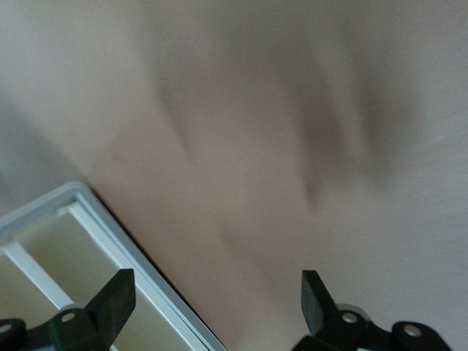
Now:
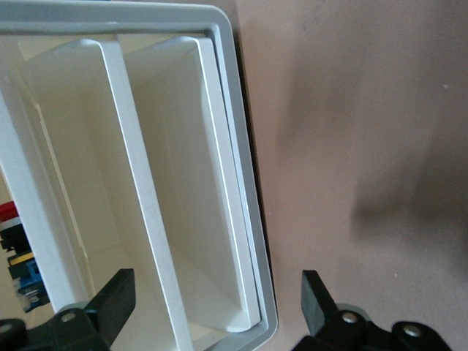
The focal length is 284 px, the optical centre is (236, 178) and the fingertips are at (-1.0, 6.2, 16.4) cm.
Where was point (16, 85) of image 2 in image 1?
out of view
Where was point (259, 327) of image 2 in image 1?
out of view
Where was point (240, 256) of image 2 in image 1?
[177, 327]
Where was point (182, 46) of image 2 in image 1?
[61, 217]
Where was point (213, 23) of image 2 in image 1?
[75, 191]
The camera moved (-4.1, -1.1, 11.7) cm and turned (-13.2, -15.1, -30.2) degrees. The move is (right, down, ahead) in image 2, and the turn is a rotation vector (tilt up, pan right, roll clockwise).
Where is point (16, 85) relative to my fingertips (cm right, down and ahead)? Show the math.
Match in image 1: out of view, so can't triangulate
Depth by eye ≈ 16.5 cm
Right of the camera = (x - centre x) * depth / focal length = (16 - 236) * 16.5 / 284 = -12.8 cm
Down from the camera = (y - centre y) * depth / focal length = (85 - 178) * 16.5 / 284 = -5.4 cm
From the fingertips = (right, down, depth) - fingertips = (-12.8, -5.4, 16.5) - (-1.0, 6.2, 16.4) = (-11.8, -11.6, 0.1) cm
Would the fingertips close on that exact spot? no
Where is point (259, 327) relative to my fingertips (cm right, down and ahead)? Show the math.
Match in image 1: out of view, so can't triangulate
Depth by eye ≈ 26.6 cm
Right of the camera ≈ 2.2 cm
Down from the camera ≈ 14.1 cm
From the fingertips = (right, down, depth) - fingertips = (2.2, 14.1, 26.6) - (-1.0, 6.2, 16.4) = (3.2, 7.9, 10.2) cm
Would the fingertips close on that exact spot? no
